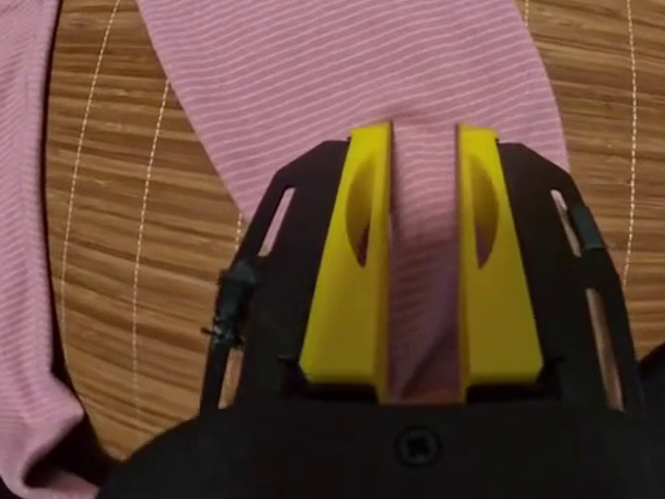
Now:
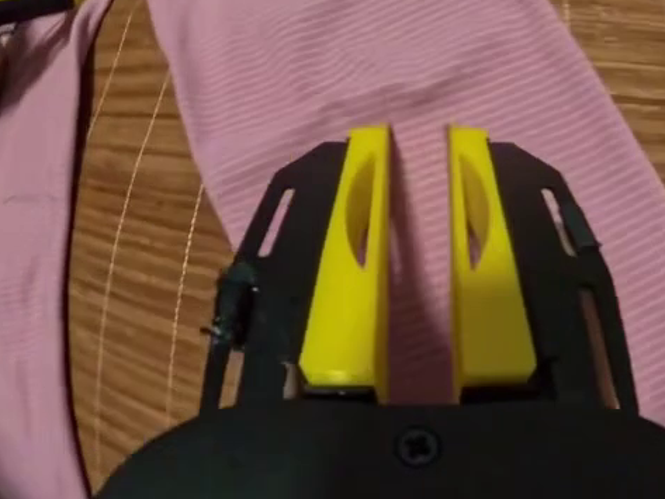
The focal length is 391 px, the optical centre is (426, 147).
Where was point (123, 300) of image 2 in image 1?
[92, 154]
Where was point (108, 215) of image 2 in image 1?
[81, 73]
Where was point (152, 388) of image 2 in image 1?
[120, 240]
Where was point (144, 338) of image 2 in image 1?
[113, 189]
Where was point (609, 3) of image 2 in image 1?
out of view
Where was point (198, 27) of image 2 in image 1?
out of view
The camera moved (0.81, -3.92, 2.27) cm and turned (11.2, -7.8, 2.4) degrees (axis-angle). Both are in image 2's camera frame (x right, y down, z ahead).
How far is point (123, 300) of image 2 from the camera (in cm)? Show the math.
In image 1: (92, 154)
Lens distortion: too large to triangulate
Depth by eye ≈ 17.7 cm
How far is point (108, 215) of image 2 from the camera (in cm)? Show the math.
In image 1: (81, 73)
Lens distortion: too large to triangulate
Depth by eye ≈ 19.5 cm
